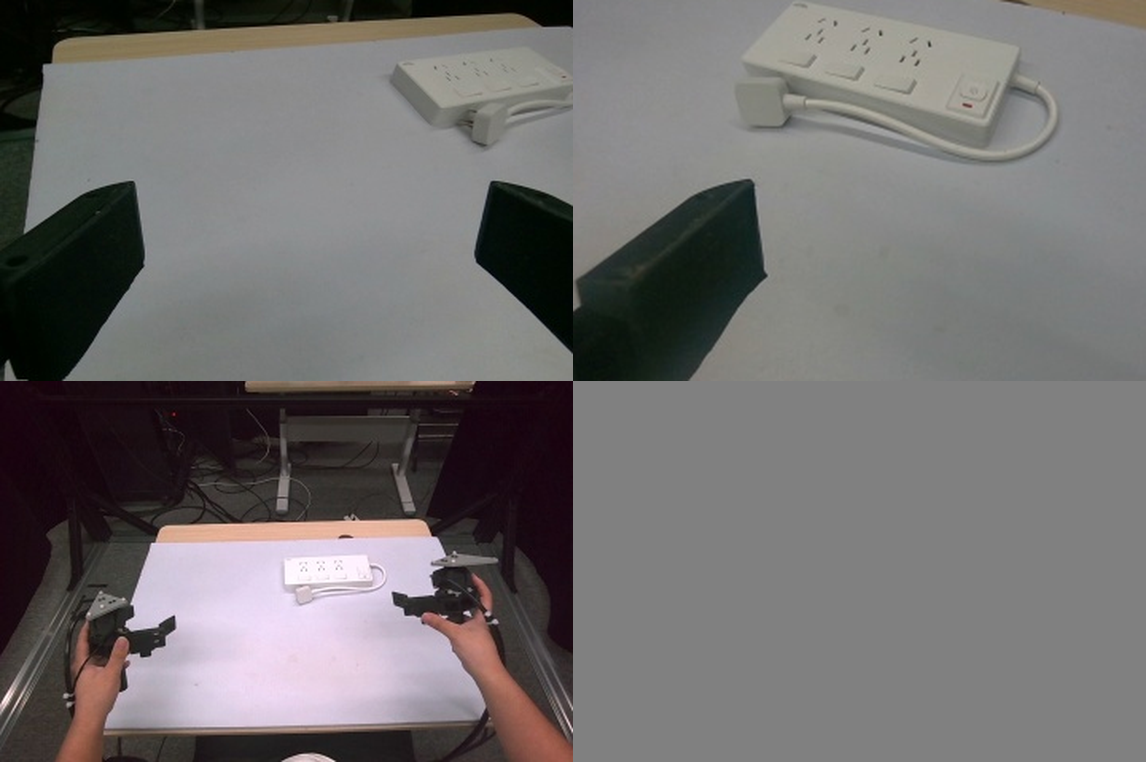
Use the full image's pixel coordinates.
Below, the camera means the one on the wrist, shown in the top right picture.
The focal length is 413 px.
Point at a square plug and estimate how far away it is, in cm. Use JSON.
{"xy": [760, 104], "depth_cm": 31.0}
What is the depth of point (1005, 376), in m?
0.216
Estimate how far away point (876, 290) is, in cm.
24.6
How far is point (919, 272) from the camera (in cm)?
25.1
